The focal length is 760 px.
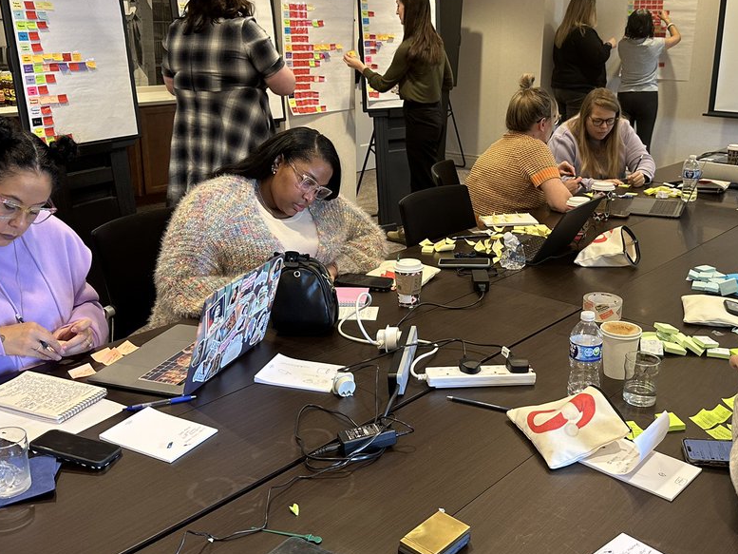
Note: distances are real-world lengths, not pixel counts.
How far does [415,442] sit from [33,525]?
0.66m

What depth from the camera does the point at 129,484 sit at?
1.36m

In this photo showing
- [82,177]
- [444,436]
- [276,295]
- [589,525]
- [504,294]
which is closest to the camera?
[589,525]

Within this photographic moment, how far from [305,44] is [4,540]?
13.1 feet

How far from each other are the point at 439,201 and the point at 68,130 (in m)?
1.80

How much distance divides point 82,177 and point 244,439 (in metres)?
2.61

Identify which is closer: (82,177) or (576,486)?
(576,486)

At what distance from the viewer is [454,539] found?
1172 mm

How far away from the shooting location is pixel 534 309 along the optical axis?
2.15m

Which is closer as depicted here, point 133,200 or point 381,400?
point 381,400

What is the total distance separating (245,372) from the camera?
1.78 m

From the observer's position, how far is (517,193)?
3.34 metres

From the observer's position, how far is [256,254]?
2191mm

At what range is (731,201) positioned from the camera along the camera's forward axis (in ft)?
11.6

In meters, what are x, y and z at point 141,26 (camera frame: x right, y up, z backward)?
(-1.86, 2.06, -6.26)

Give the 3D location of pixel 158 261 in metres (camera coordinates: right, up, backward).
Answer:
(-0.59, 0.04, -2.17)

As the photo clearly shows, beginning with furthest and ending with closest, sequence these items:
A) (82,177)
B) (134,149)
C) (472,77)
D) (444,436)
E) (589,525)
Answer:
(472,77), (134,149), (82,177), (444,436), (589,525)

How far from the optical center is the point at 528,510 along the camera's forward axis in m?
1.28

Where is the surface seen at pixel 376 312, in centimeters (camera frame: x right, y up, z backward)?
(2, -10, -211)

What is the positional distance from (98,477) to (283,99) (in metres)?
3.72

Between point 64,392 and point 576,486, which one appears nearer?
point 576,486

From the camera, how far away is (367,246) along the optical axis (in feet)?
8.34

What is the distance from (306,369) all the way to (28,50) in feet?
8.09
